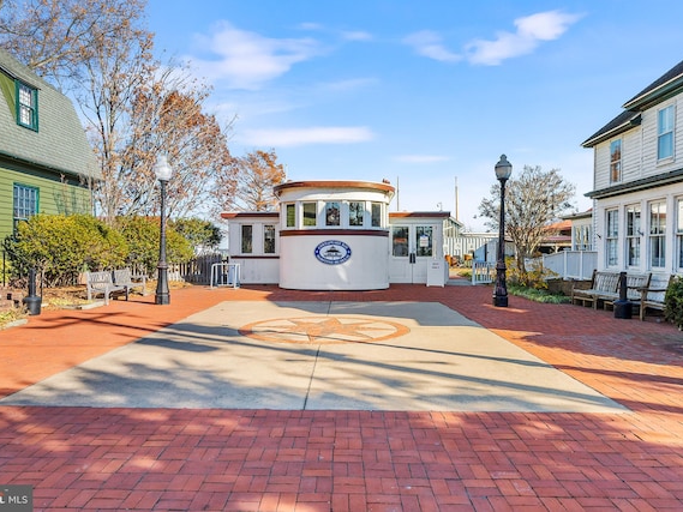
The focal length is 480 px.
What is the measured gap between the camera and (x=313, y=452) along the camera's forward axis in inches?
145

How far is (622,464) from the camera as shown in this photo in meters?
3.53

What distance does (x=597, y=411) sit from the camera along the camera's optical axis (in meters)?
4.63

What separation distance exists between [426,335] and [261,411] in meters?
4.58

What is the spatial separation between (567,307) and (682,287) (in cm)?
385

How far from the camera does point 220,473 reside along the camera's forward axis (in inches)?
132

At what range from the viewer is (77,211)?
17868 millimetres

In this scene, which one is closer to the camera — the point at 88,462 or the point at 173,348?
the point at 88,462

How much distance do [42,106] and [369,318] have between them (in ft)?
46.4

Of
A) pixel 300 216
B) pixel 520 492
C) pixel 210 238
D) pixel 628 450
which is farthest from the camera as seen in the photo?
pixel 210 238

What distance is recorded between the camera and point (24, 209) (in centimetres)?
1507

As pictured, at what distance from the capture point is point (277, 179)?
43.7m

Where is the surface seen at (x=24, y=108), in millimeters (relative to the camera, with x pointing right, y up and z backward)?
(-10374, 4833, -15494)

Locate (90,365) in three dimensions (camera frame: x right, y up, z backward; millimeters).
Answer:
(-3333, -1450, -6301)

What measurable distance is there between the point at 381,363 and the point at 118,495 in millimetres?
3904

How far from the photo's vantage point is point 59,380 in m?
5.54

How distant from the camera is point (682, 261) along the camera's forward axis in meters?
11.8

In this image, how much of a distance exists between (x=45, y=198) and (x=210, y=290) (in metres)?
6.40

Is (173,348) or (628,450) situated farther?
(173,348)

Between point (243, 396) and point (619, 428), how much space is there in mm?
3550

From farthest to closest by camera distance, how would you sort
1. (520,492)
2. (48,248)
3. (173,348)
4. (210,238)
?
(210,238), (48,248), (173,348), (520,492)

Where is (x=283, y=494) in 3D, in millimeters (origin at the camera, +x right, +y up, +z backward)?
(-371, -1536, -3073)
